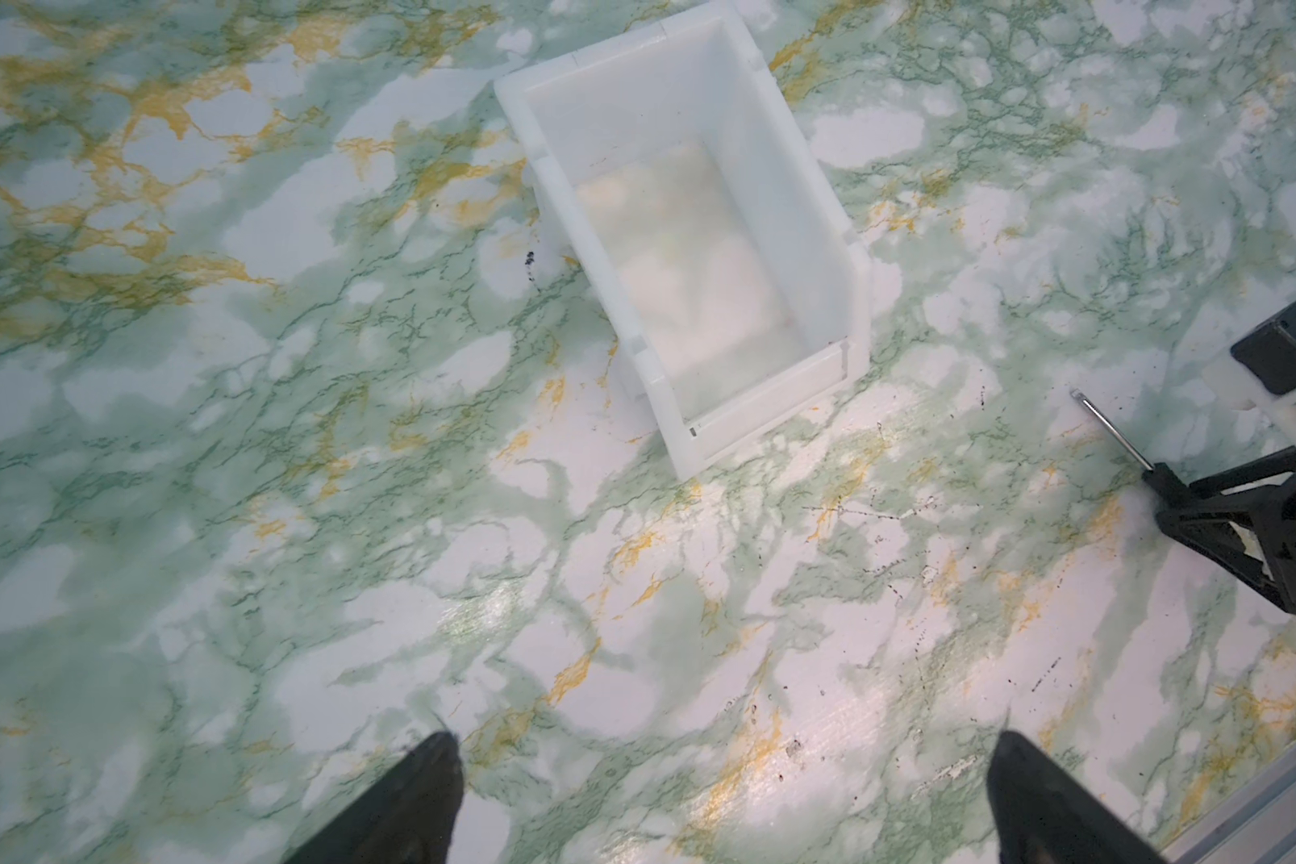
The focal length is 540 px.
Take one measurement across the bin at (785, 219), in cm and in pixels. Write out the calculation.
Actual size: about 11.9 cm
Edges: (590, 281), (815, 160)
Size in the image = sqrt((815 - 590)^2 + (281 - 160)^2) = 255 px
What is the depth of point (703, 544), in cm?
30.3
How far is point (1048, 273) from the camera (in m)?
0.368
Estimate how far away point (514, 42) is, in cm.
31.8
